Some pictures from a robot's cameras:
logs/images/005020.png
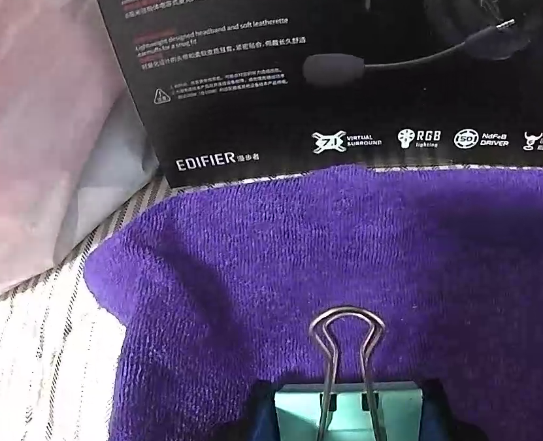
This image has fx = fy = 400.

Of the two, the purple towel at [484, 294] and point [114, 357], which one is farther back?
Point [114, 357]
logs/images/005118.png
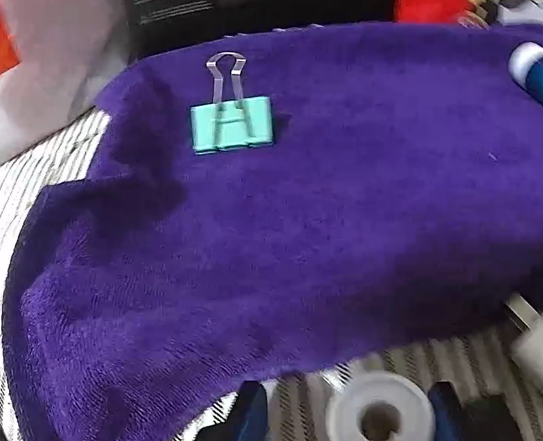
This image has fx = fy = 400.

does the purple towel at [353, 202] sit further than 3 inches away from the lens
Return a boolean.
True
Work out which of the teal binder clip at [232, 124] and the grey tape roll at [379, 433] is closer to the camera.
The grey tape roll
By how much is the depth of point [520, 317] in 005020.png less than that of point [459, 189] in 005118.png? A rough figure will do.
2 inches
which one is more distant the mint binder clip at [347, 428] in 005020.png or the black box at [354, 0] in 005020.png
The black box
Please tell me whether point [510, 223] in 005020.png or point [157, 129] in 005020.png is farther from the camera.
Point [157, 129] in 005020.png
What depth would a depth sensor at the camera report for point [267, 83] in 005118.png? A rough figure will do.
~10 inches
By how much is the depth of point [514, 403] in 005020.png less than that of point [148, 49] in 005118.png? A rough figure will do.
7 inches
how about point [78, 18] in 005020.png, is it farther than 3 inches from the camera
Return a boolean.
True
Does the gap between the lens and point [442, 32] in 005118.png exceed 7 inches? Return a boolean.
True
